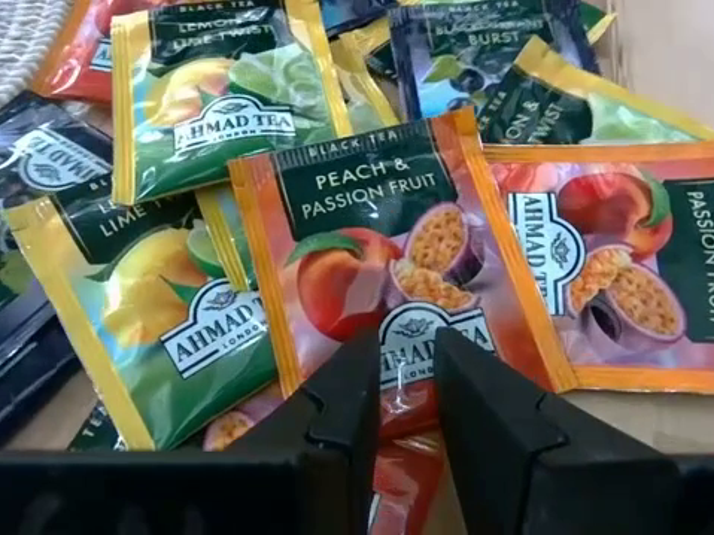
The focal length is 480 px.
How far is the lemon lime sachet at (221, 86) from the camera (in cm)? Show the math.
Real size ≈ 5.9 cm
Edge pixels: (113, 113), (329, 61)
Size in the image = √((329 − 113)² + (113 − 61)²) = 222 px
Depth = focal length × real size / size in the image = 480 × 5.9 / 222 = 12.8 cm
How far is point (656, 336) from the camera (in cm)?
10.4
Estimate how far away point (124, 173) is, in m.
0.117
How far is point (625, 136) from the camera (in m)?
0.123
